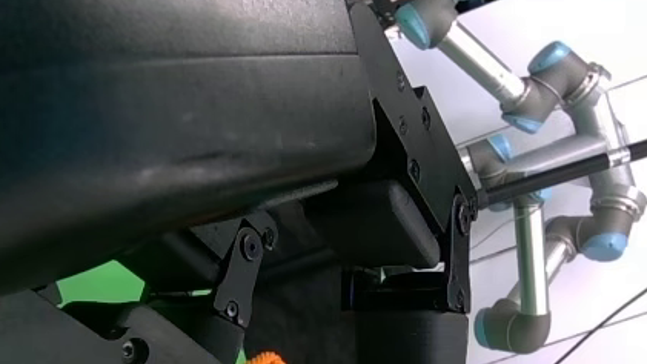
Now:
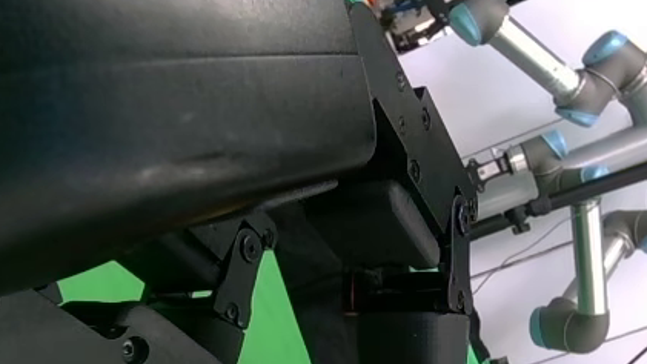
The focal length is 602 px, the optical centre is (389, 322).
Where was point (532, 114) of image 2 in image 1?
[480, 119]
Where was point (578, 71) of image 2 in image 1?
[524, 78]
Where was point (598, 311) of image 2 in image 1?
[540, 311]
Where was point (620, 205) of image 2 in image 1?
[562, 210]
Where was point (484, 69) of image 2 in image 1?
[433, 73]
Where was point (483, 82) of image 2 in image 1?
[432, 86]
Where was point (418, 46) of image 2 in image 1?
hidden
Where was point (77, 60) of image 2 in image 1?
on the gripper
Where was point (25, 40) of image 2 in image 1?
on the gripper
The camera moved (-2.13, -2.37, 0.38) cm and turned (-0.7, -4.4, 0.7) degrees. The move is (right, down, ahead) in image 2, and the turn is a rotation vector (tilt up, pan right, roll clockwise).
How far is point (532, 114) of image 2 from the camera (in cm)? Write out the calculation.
Same point in image 1: (480, 119)
Lens distortion: small
Without the rotation = (480, 119) rotated by (0.7, 4.4, -0.7) degrees = (526, 106)
Shift in y = 106 − 114 = -8 px, too small to triangulate
Depth by eye ≈ 190.5 cm
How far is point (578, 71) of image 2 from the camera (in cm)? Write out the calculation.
Same point in image 1: (524, 78)
Lens distortion: small
Without the rotation = (524, 78) rotated by (0.7, 4.4, -0.7) degrees = (571, 62)
Shift in y = 62 − 71 = -9 px, too small to triangulate
Depth by eye ≈ 158.3 cm
